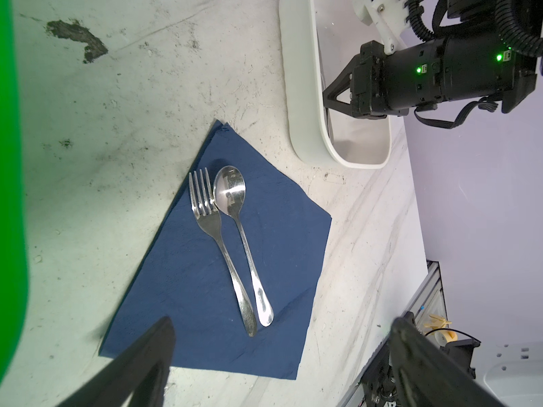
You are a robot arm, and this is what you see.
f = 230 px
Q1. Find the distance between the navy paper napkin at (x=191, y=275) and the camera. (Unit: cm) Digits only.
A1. 20.8

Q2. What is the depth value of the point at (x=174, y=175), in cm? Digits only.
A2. 20.7

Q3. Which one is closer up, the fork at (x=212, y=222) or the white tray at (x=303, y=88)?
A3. fork

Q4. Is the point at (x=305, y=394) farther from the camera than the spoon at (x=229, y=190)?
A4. yes

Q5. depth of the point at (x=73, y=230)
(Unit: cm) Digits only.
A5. 16.6

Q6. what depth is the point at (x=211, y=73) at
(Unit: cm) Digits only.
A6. 23.4

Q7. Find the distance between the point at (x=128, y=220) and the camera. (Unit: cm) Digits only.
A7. 18.5

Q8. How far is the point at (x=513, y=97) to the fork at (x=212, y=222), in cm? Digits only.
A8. 27.5

